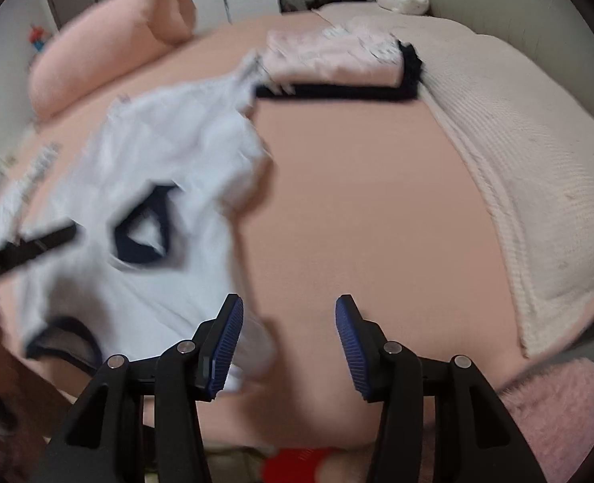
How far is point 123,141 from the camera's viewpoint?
27.9cm

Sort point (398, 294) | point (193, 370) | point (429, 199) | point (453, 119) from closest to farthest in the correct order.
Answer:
point (193, 370), point (398, 294), point (429, 199), point (453, 119)

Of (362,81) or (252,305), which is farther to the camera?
(362,81)

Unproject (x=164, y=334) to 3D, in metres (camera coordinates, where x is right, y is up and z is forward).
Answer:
(-0.085, -0.061, 0.134)

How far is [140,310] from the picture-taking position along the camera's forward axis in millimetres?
143

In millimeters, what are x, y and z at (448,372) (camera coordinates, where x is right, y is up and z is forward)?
(52, -45, 63)

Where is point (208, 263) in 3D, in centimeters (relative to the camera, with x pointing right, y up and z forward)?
(-5.5, -1.4, 14.7)

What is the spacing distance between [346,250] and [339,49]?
0.889 feet

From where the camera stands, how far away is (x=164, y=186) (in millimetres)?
183

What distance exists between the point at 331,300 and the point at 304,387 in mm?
54

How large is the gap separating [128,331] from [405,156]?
0.272 metres

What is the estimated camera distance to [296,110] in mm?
257

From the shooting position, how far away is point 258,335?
12.7 cm

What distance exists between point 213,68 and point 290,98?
269 mm

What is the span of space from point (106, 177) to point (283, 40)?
31.3 centimetres

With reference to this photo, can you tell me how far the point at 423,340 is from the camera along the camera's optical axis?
0.403 feet

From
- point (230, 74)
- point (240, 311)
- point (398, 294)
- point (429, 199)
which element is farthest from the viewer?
point (230, 74)

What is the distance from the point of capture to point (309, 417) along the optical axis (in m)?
0.109

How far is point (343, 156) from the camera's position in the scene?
0.207 m

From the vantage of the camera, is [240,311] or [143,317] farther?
[143,317]

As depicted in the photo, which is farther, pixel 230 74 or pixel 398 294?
pixel 230 74

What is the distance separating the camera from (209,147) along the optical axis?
0.213m

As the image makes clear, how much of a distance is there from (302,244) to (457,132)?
0.222 meters
